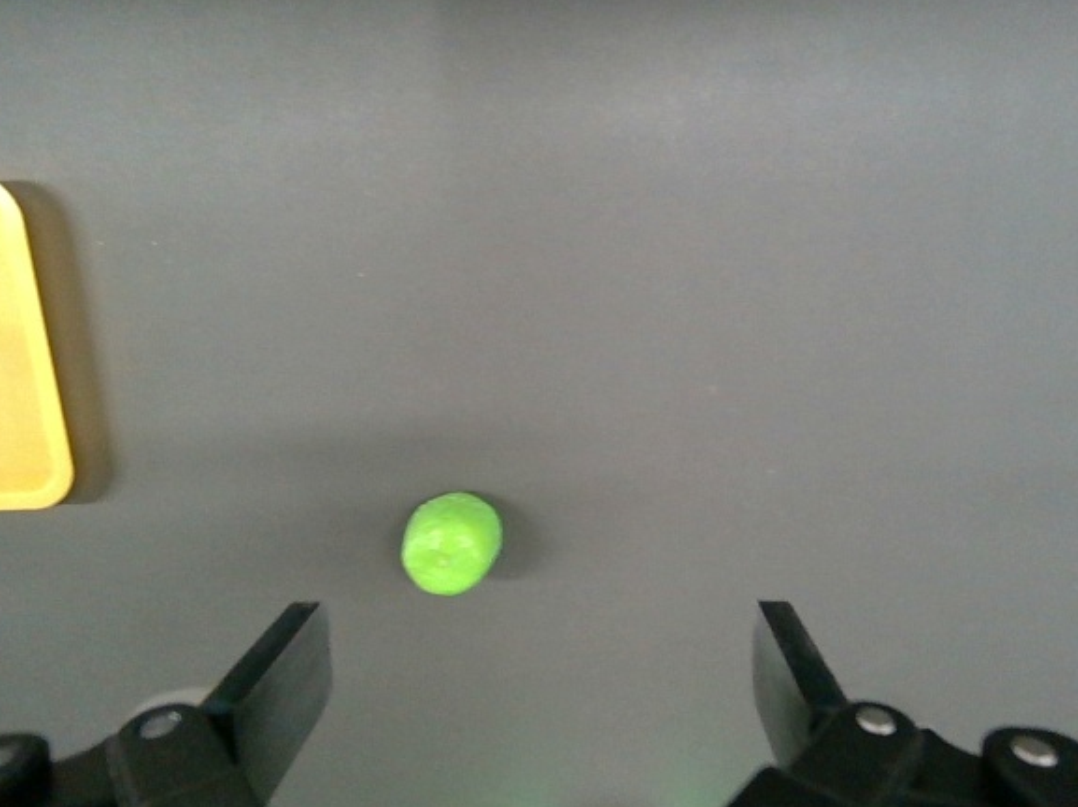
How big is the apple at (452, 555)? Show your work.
True size ≈ 8.2 cm
Opposite edges: (452, 492), (452, 596)
Size in pixels = 596 − 492 = 104 px
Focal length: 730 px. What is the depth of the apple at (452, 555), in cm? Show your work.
Depth = focal length × true size ÷ size in pixels = 730 × 8.2 ÷ 104 = 57.6 cm
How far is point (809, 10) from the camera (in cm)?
52.1
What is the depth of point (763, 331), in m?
0.571
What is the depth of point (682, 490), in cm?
60.1
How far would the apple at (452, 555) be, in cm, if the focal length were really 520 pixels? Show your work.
Depth = focal length × true size ÷ size in pixels = 520 × 8.2 ÷ 104 = 41.0 cm
